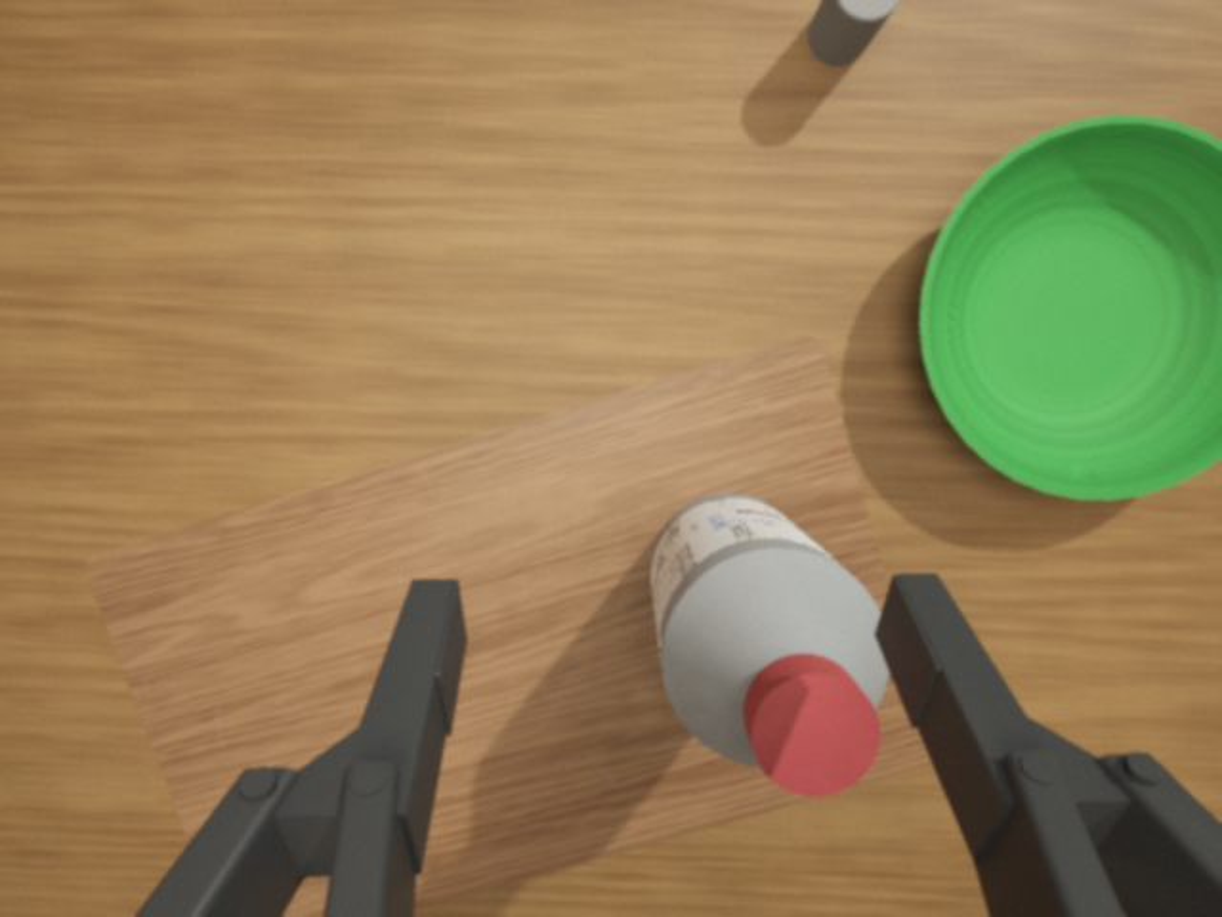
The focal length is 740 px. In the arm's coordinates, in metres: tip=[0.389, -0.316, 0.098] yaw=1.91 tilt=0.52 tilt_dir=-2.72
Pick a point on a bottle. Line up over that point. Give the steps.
Bottle: at (768, 644)
Going straight down, the gripper lands at: (647, 481)
Offset right in the image ≈ 0.027 m
Offset up in the image ≈ -0.025 m
Image right, in the arm's axes = (cos(yaw), sin(yaw)) = (cos(1.91), sin(1.91)) = (-0.333, 0.943)
Image up, in the arm's axes = (-sin(yaw), cos(yaw)) = (-0.943, -0.333)
Move = offset right · image right + offset up · image up = 0.027 · (-0.333, 0.943) + (-0.025) · (-0.943, -0.333) = (0.015, 0.034) m
New position = tip + move = (0.389, -0.316) + (0.015, 0.034) = (0.404, -0.282) m
Distance to move = √(0.015² + 0.034²) = 0.037 m
Lined up before moving (within 0.02 m)? 0.037 ≥ 0.02, so no
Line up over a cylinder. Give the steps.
Cylinder: at (846, 29)
Going straight down, the gripper lands at: (647, 481)
Offset right in the image ≈ 0.073 m
Offset up in the image ≈ 0.173 m
Image right, in the arm's axes = (cos(yaw), sin(yaw)) = (cos(1.91), sin(1.91)) = (-0.333, 0.943)
Image up, in the arm's axes = (-sin(yaw), cos(yaw)) = (-0.943, -0.333)
Move = offset right · image right + offset up · image up = 0.073 · (-0.333, 0.943) + 0.173 · (-0.943, -0.333) = (-0.187, 0.011) m
New position = tip + move = (0.389, -0.316) + (-0.187, 0.011) = (0.202, -0.305) m
Distance to move = √((-0.187)² + 0.011²) = 0.187 m
Lined up before moving (within 0.02 m)? 0.187 ≥ 0.02, so no
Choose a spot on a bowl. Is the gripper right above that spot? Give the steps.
Bowl: at (1085, 308)
Going straight down, the gripper lands at: (647, 481)
Offset right in the image ≈ 0.182 m
Offset up in the image ≈ 0.072 m
Image right, in the arm's axes = (cos(yaw), sin(yaw)) = (cos(1.91), sin(1.91)) = (-0.333, 0.943)
Image up, in the arm's axes = (-sin(yaw), cos(yaw)) = (-0.943, -0.333)
Move = offset right · image right + offset up · image up = 0.182 · (-0.333, 0.943) + 0.072 · (-0.943, -0.333) = (-0.129, 0.148) m
New position = tip + move = (0.389, -0.316) + (-0.129, 0.148) = (0.260, -0.168) m
Distance to move = √((-0.129)² + 0.148²) = 0.196 m
Lined up (within 0.02 m)? 0.196 ≥ 0.02, so no
